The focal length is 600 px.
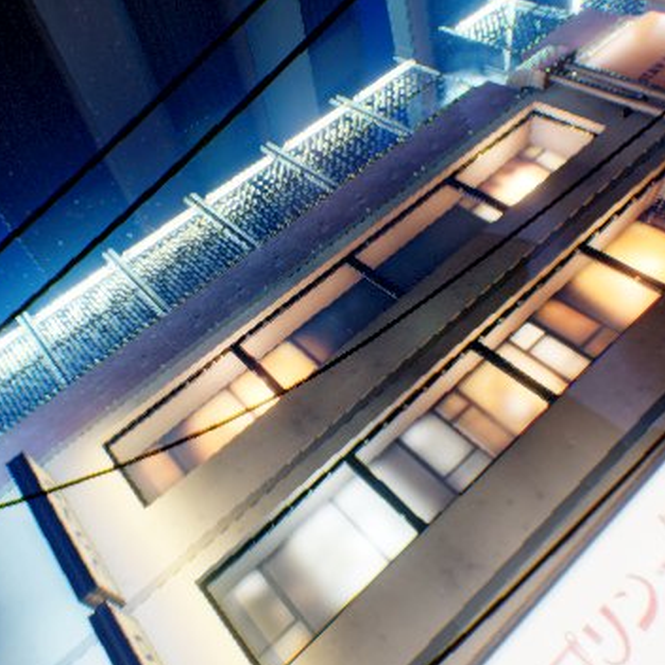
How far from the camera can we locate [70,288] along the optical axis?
25.0m

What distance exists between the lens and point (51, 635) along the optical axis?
8016 mm

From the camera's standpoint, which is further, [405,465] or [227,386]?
[227,386]

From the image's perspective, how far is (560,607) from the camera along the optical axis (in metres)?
7.77

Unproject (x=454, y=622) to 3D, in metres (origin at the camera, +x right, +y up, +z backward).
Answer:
(1.43, -3.49, -7.59)

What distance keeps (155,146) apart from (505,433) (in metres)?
17.5

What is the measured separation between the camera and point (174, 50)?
22.1m

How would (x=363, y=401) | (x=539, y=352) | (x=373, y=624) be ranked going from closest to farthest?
(x=373, y=624)
(x=363, y=401)
(x=539, y=352)

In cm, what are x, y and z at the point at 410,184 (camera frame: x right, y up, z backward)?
(154, 303, -1237)

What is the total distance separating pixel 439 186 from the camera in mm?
12484

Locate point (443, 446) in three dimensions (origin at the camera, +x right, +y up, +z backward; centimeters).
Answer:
(174, -183, -1006)

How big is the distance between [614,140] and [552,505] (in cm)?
767

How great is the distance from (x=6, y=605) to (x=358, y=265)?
26.0 ft

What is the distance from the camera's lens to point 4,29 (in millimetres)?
17776

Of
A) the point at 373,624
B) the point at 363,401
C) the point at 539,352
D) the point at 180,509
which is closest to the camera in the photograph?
the point at 373,624

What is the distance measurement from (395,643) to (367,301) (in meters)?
6.33

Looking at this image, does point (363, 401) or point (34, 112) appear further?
point (34, 112)

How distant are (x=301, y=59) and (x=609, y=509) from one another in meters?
21.6

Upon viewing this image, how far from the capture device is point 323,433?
30.5 ft

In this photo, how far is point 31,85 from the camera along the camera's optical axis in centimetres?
1931

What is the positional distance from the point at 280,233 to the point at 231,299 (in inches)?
72.6

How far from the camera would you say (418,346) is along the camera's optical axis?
10012mm

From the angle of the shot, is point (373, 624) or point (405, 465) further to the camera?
point (405, 465)
